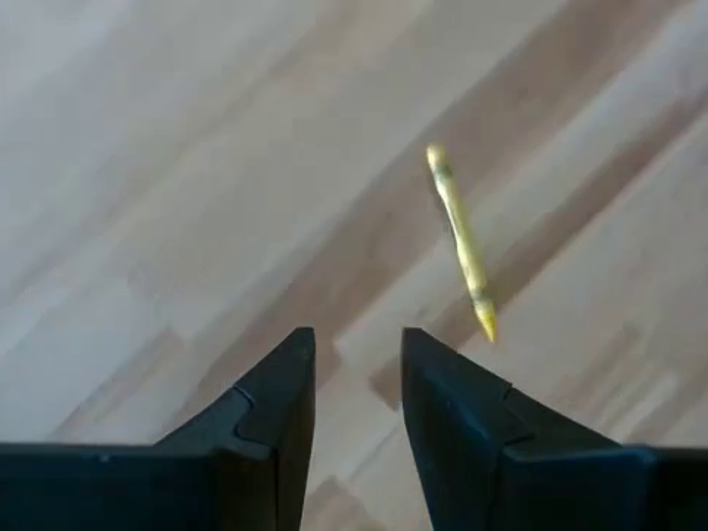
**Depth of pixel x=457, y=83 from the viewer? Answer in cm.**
23.3

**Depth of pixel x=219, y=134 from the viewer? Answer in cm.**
21.5

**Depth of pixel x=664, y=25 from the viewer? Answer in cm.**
25.0

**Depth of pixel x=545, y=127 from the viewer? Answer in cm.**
23.8

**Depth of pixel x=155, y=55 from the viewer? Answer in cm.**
21.3

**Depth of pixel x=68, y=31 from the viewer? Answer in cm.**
20.7

